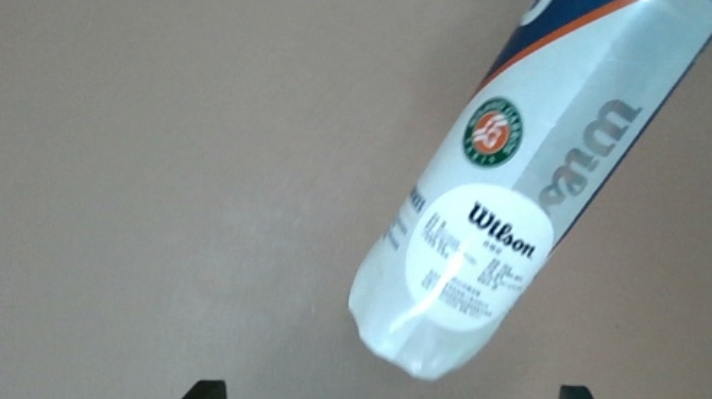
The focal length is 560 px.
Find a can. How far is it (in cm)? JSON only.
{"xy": [624, 12], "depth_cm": 21.3}
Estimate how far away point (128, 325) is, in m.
0.350
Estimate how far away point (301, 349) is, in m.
0.347
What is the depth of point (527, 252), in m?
0.245
